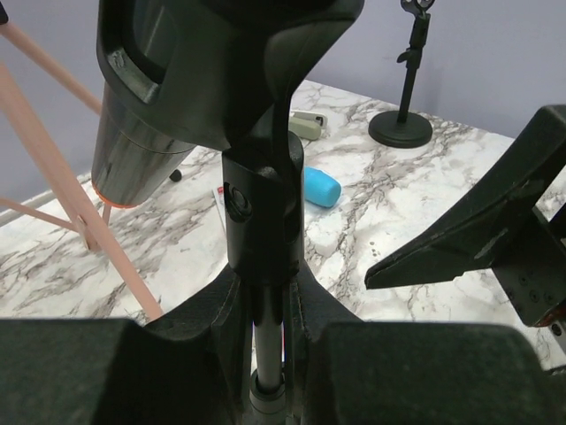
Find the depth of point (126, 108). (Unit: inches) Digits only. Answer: 3.5
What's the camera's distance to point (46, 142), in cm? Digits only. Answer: 26.3
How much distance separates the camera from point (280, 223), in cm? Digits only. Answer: 9.0
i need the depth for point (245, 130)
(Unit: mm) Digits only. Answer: 78
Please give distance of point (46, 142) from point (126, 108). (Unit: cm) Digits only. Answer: 22.8
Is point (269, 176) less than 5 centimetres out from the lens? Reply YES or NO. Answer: NO
